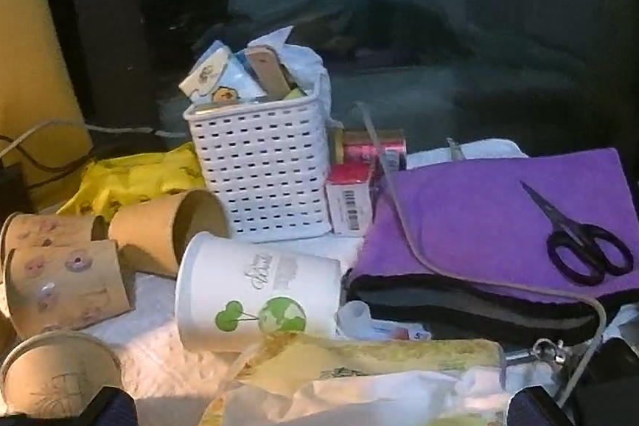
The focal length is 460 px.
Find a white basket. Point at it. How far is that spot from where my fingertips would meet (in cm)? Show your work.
Where the fingertips would meet: pixel (323, 382), depth ≈ 12.9 cm
White basket: pixel (262, 155), depth ≈ 32.4 cm
Forward = object depth − fingertip depth = 32.4 − 12.9 = 19.5 cm
Right of the fingertips ≈ -4.3 cm
Down from the fingertips ≈ -11.0 cm
Total distance = √(forward² + right² + down²) = √(19.5² + (-4.3)² + (-11.0)²) = 22.8 cm
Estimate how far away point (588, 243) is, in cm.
25.8
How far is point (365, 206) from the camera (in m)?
0.336
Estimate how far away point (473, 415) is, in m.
0.150
